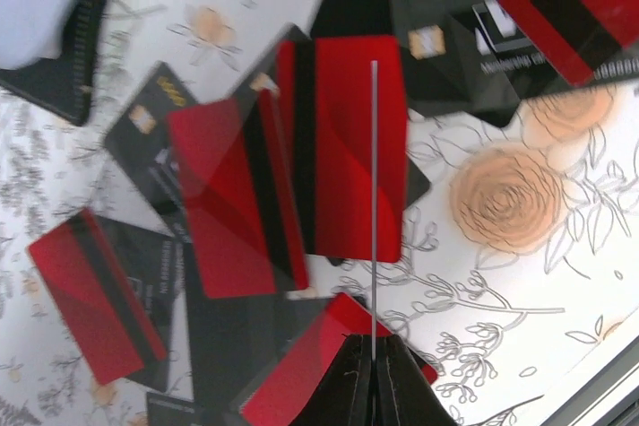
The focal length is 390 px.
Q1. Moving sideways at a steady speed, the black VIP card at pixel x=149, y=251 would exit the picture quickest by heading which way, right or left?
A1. Left

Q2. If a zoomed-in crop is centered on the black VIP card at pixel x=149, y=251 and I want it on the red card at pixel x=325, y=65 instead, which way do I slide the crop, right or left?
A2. Right

